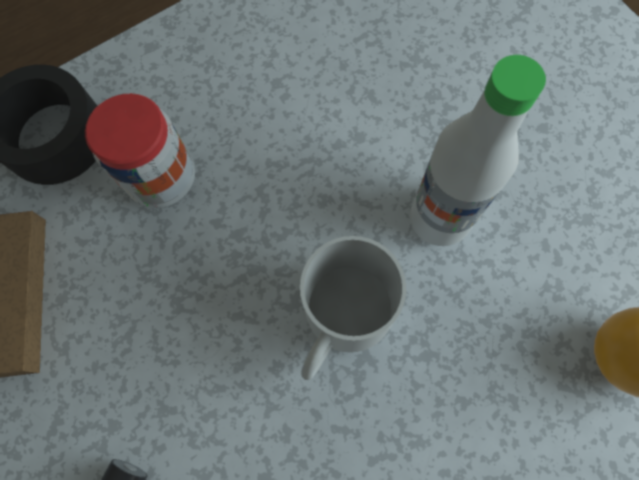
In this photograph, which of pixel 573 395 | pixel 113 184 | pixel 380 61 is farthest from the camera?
pixel 380 61

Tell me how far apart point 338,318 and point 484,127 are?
0.748ft

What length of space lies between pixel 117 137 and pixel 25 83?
0.540 feet

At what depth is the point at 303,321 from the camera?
1.629ft

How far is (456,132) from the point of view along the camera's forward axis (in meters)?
0.368

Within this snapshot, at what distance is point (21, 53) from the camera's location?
1500 millimetres

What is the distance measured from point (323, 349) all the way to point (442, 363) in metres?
0.131

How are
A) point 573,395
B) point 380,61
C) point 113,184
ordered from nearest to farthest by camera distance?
point 573,395 < point 113,184 < point 380,61

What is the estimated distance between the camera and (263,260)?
0.515m

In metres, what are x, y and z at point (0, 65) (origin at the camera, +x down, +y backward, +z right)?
(-0.483, -1.490, -0.884)

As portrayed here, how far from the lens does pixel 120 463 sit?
447mm

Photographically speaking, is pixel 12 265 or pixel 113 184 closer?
pixel 12 265

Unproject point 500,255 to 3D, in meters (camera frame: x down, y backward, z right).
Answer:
(0.015, -0.510, 0.172)

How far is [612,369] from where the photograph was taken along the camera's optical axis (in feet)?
1.427

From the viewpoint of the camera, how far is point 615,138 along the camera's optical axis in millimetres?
544

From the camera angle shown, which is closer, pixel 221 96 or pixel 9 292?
pixel 9 292

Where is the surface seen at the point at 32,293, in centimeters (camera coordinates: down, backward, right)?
(4.9, -49.1, -26.2)

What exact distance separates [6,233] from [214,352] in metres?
0.224

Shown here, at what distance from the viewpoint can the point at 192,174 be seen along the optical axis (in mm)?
528

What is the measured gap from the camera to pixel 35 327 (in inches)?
19.27

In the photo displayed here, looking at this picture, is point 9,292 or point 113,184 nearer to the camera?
point 9,292

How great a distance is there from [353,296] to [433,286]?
76 mm

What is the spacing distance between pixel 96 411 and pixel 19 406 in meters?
0.070
